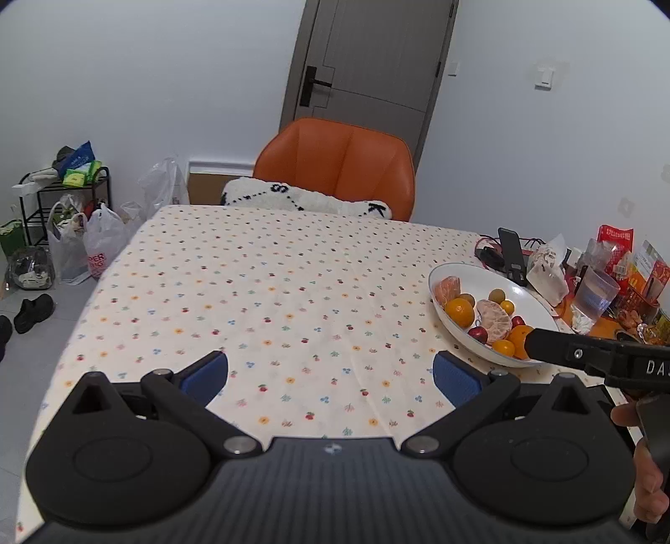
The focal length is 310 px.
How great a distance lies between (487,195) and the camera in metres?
1.281

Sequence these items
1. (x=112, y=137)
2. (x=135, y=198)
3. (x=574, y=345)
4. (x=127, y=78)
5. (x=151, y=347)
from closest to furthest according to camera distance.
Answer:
(x=574, y=345), (x=151, y=347), (x=127, y=78), (x=112, y=137), (x=135, y=198)

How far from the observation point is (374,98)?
156.7cm

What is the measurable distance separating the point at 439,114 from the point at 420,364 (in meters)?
1.774

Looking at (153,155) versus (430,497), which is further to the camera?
(153,155)

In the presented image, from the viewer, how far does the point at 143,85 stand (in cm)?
121.5

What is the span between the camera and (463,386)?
10.5cm

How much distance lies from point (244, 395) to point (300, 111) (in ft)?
5.426

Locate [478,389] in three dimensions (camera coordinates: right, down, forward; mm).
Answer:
(49, 37, 92)

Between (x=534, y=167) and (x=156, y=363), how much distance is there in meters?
1.335

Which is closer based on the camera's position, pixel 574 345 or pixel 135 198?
pixel 574 345

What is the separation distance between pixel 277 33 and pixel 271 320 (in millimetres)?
1653

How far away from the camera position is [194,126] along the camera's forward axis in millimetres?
1441

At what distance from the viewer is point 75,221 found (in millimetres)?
1122

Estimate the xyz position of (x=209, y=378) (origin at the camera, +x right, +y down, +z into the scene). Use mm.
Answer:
(-50, 40, 116)

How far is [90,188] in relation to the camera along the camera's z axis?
49.17 inches

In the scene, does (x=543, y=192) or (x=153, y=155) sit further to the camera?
(x=153, y=155)

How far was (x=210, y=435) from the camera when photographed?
0.062m

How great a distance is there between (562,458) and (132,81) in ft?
6.423

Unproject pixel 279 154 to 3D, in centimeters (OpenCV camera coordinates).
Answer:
(-15.5, -37.0, 86.1)

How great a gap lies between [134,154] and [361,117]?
1.336 meters

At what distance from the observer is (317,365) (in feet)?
0.925

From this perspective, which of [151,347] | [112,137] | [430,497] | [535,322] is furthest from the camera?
[112,137]
